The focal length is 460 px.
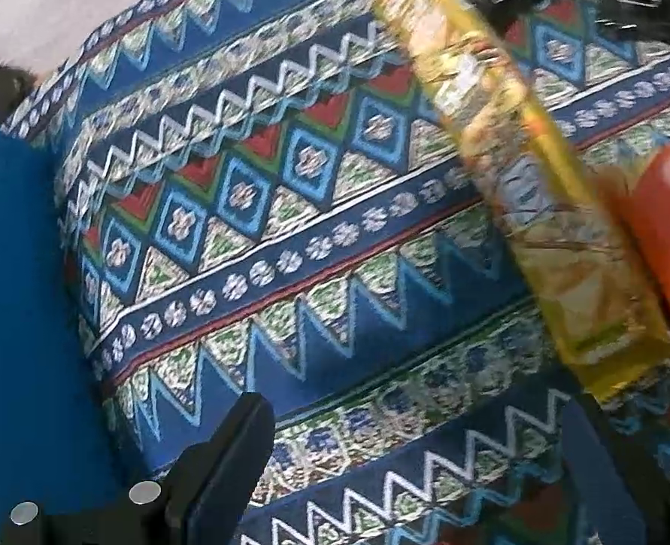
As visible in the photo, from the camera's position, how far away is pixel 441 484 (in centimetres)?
16.6

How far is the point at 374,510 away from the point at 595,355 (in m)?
0.106

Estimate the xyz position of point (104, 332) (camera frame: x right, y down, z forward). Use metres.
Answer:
(-0.121, 0.030, 0.218)

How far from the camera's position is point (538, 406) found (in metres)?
0.165

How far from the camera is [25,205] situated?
0.767 feet

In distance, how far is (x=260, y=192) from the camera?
21.8 cm

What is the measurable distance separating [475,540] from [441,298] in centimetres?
10.1

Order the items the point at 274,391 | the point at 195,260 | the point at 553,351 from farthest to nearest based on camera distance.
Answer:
the point at 195,260 → the point at 274,391 → the point at 553,351

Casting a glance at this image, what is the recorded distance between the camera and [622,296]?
0.437 ft

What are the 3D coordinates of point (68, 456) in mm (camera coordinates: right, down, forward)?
(-128, 83, 177)

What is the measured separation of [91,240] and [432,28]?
0.668 ft

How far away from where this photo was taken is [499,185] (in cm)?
16.9

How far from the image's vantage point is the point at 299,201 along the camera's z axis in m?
0.215

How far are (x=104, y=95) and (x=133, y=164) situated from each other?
64mm

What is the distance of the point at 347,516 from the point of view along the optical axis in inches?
6.72

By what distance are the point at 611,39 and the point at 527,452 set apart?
0.218 meters

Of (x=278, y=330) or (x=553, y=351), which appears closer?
(x=553, y=351)

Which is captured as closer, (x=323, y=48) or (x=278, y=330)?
(x=278, y=330)

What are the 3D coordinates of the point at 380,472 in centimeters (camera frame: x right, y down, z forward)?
(1.6, 8.1, 17.4)

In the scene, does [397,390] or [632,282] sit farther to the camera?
[397,390]

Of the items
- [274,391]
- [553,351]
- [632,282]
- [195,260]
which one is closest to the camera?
[632,282]

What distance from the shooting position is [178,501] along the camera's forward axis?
0.248 feet

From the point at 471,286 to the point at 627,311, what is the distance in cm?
6.9
